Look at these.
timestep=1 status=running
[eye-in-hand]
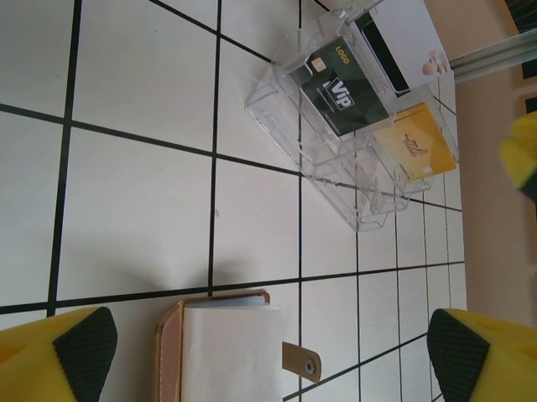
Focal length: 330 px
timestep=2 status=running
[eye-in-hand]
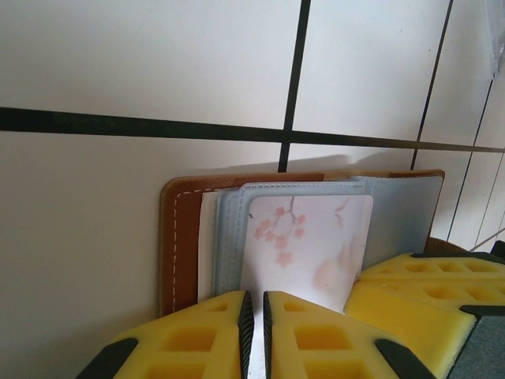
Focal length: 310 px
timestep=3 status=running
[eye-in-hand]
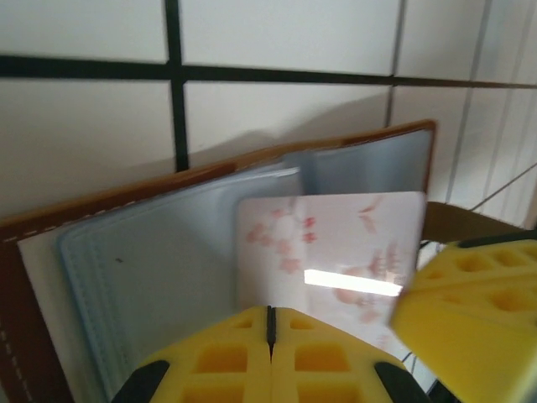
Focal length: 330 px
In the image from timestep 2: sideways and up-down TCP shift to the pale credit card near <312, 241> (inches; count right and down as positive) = [0.7, -0.4]
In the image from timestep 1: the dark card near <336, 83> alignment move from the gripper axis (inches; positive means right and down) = [2.2, -1.5]
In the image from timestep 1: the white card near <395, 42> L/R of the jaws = right
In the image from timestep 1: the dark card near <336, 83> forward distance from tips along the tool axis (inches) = 8.8
